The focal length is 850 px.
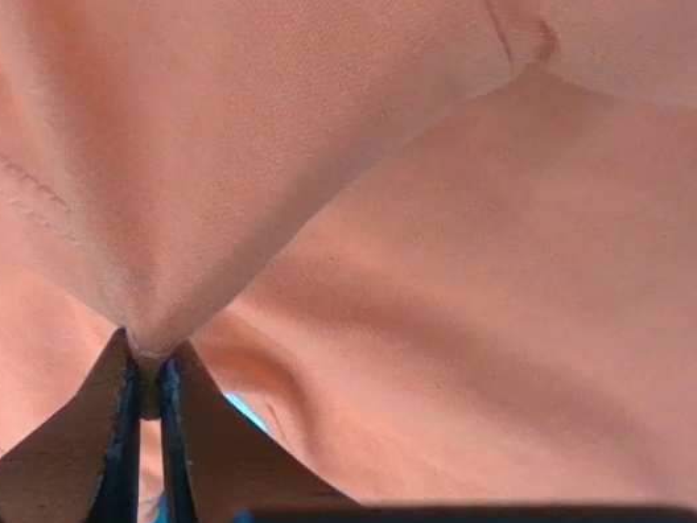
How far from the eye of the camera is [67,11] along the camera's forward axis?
134 millimetres

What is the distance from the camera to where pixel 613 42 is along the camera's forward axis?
0.15 meters

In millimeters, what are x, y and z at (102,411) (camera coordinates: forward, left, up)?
(96, 29, -18)

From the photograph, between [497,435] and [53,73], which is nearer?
[53,73]

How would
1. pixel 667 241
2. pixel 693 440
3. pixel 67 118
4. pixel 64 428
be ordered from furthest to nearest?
pixel 693 440 → pixel 667 241 → pixel 67 118 → pixel 64 428

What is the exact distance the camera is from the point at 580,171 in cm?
18.1

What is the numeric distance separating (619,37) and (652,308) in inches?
2.65

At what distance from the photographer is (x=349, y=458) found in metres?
0.24

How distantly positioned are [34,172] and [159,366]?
0.05m

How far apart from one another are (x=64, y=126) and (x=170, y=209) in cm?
2.2

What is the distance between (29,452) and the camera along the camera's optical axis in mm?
84

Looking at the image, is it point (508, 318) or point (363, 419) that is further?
point (363, 419)

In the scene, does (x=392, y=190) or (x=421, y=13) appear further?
(x=392, y=190)

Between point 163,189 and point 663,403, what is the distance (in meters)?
0.13

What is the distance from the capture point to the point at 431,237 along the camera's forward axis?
0.20 metres

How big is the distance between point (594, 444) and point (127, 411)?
0.15 meters

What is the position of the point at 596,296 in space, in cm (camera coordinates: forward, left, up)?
(19.7, -5.1, -0.7)

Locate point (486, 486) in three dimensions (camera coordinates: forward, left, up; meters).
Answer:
(0.232, -0.033, -0.057)

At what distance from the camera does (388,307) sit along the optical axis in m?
0.21

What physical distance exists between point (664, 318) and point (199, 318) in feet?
0.36

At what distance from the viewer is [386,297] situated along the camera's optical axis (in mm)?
206

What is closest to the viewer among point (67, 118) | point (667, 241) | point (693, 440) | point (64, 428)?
point (64, 428)

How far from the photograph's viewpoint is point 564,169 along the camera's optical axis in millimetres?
182
